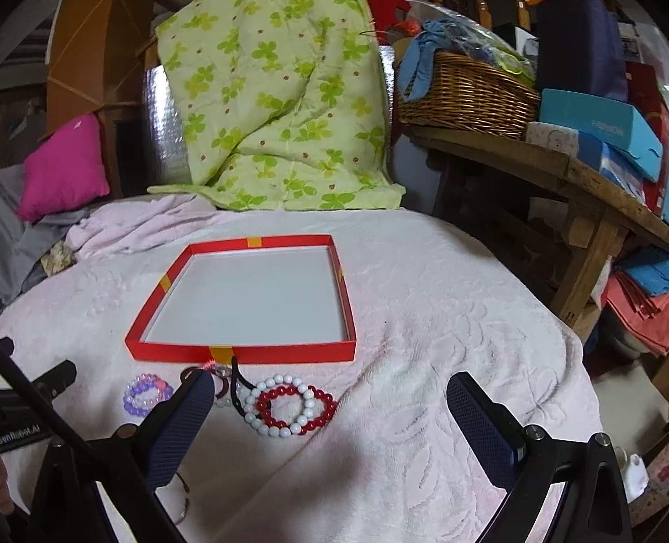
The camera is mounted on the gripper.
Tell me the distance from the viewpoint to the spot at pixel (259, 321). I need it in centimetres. 33.5 cm.
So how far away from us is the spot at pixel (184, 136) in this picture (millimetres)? 869 mm.
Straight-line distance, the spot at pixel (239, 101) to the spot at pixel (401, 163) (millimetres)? 672 mm.
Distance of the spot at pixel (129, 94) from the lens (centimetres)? 74.6 cm.
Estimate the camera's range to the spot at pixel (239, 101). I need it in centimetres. 81.3 cm.
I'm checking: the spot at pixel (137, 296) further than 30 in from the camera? No.
